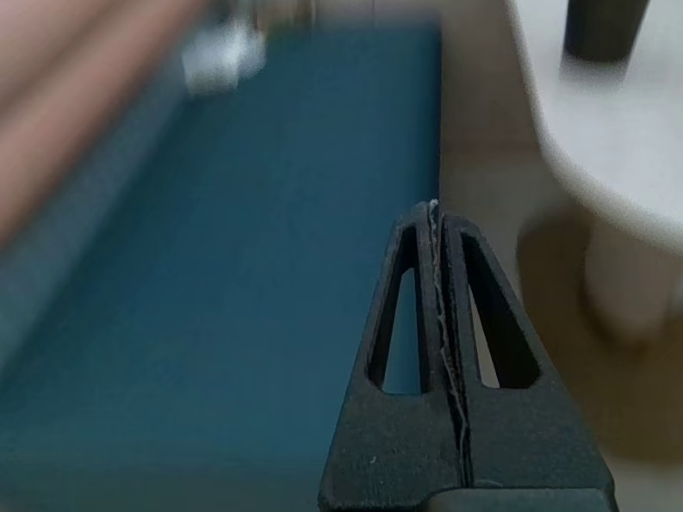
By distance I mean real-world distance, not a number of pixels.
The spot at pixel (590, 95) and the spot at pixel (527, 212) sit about 101 cm from each other.
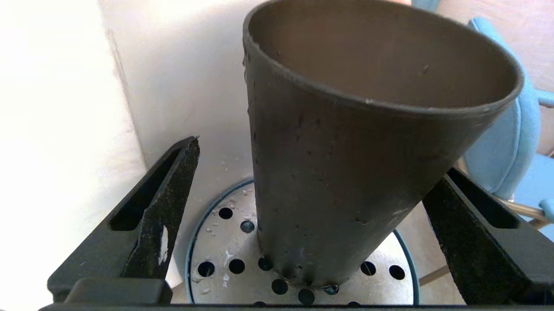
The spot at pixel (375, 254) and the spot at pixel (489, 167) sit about 56 cm from each other.
